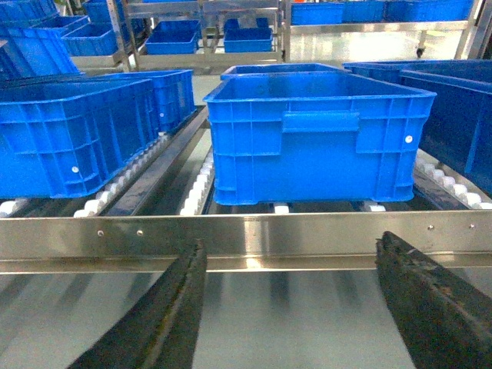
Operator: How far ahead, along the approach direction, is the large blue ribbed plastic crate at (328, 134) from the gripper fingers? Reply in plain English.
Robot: For the fingertips to be even with the large blue ribbed plastic crate at (328, 134), the arm must advance 0.336 meters.
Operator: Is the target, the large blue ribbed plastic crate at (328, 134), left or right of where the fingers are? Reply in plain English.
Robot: The large blue ribbed plastic crate at (328, 134) is positioned to the gripper's right.
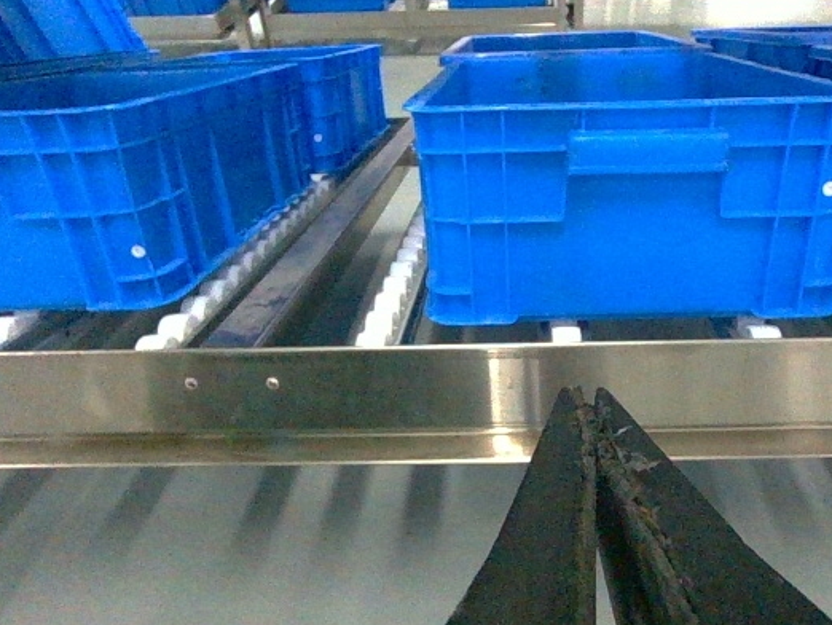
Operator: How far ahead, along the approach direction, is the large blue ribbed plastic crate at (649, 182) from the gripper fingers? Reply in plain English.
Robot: For the fingertips to be even with the large blue ribbed plastic crate at (649, 182), the arm must advance 0.334 meters.
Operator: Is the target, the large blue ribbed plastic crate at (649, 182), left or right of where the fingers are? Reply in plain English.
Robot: The large blue ribbed plastic crate at (649, 182) is positioned to the gripper's right.
